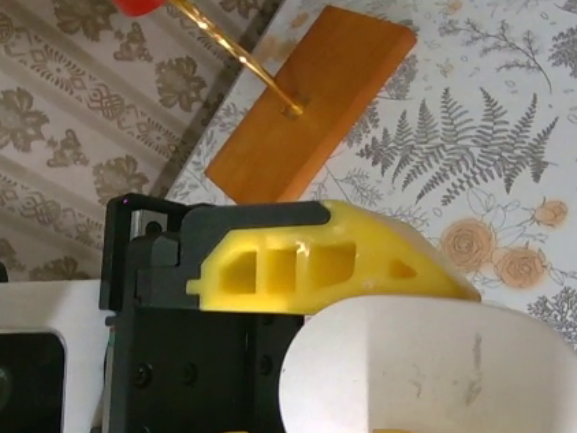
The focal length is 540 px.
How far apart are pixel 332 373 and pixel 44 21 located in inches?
22.75

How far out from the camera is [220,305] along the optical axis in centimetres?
12.7

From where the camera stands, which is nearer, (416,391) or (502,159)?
(416,391)

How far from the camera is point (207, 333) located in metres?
0.156

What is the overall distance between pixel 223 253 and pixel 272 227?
0.047 feet

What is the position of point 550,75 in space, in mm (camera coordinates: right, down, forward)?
(185, -99, 376)

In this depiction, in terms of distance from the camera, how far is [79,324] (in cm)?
14.8

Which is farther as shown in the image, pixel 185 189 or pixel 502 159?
pixel 185 189

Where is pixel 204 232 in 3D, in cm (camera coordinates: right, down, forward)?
(-2.1, 0.4, 13.2)

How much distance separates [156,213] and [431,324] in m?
0.093

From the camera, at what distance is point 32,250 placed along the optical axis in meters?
0.617

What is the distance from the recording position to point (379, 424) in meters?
0.096

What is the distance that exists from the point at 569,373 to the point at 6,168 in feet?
1.989

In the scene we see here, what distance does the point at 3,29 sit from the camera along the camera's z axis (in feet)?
1.783

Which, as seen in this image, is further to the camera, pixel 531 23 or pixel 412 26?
pixel 412 26

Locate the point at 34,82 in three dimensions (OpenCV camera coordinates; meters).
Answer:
(-0.265, -0.139, 0.574)

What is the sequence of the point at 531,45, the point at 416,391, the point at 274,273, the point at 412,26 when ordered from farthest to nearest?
the point at 412,26, the point at 531,45, the point at 274,273, the point at 416,391

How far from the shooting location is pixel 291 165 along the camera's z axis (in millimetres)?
479

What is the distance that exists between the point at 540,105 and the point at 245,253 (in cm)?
31.7

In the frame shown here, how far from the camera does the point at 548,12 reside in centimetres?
40.1

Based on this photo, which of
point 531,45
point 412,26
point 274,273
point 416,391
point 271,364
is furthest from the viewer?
point 412,26

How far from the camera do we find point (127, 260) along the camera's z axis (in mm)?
146

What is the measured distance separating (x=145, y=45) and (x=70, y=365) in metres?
0.557
